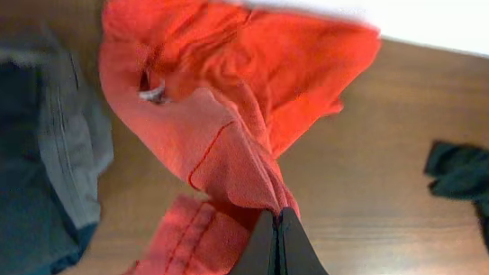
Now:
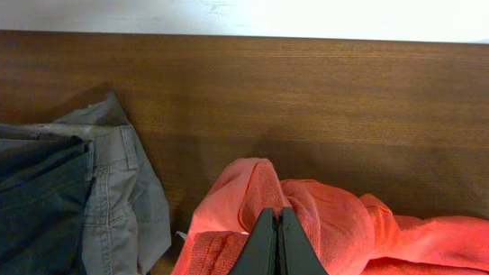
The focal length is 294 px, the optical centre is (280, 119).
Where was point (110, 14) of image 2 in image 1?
out of view
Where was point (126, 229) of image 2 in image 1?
[81, 135]
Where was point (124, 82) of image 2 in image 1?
[52, 17]
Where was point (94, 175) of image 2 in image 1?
[43, 88]
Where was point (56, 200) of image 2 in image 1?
[7, 105]
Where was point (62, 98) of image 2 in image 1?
out of view
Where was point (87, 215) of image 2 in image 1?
[43, 120]
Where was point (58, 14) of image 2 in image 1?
out of view
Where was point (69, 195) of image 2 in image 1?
[21, 102]
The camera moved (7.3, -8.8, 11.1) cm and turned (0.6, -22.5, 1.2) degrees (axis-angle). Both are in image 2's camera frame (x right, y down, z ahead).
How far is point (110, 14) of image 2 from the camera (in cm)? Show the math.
In image 1: out of view, so can't triangulate
Depth ~ 39.4 cm
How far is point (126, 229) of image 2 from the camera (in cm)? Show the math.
In image 1: (81, 135)
Lens distortion: small
Without the rotation = (81, 135) rotated by (-0.6, 22.5, -1.2) degrees = (220, 138)
Disparity in x = 220 - 126 = 94 px
Pixels from centre = 220 - 280 = -60 px
Depth = (focal length * move right - pixels from centre * move ahead) / disparity = (294 * 7.3 - (-60) * 11.1) / 94 = (2146.2 - (-666)) / 94 = 2812.2 / 94 = 29.9 cm
